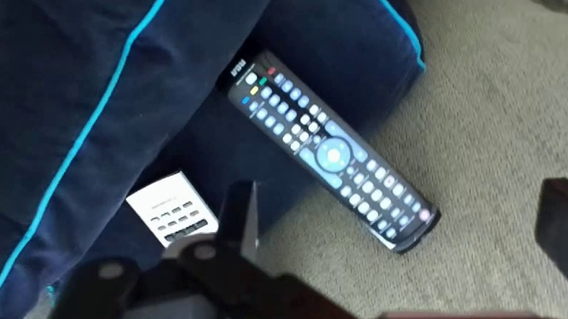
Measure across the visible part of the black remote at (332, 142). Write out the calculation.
Physical size ≈ 4.6 cm
Edges: (307, 169), (348, 126)
Apparent size = sqrt((348 - 307)^2 + (169 - 126)^2) = 59 px
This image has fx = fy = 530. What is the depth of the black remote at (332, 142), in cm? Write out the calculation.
Depth = focal length * physical size / apparent size = 530 * 4.6 / 59 = 41.3 cm
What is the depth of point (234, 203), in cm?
14.0
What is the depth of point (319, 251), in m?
0.470
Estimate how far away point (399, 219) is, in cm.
42.1
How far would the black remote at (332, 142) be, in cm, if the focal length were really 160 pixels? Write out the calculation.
Depth = focal length * physical size / apparent size = 160 * 4.6 / 59 = 12.5 cm
